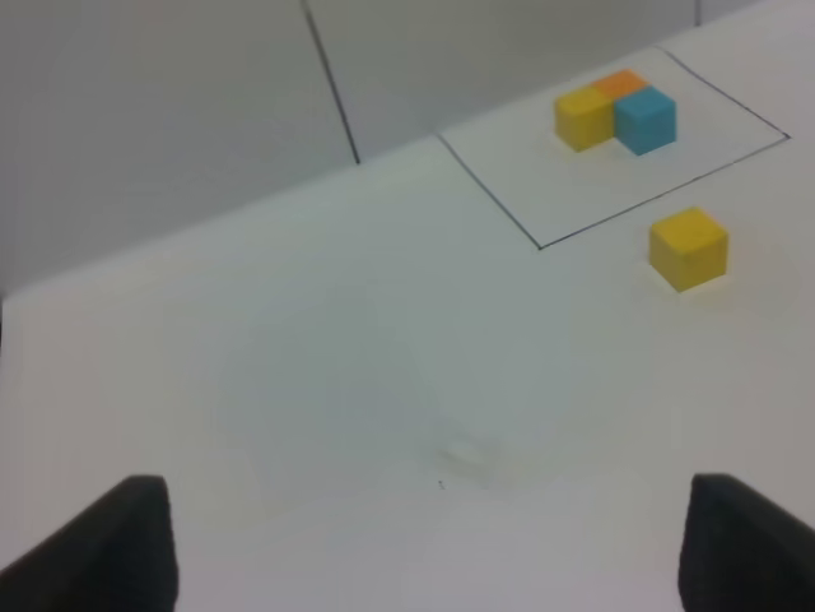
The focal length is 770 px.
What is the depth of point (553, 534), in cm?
47.1
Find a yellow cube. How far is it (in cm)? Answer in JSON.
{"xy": [689, 242], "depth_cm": 56.2}
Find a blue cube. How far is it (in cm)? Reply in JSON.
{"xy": [643, 114], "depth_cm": 68.4}
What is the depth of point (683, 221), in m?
0.577
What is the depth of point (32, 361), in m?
0.685
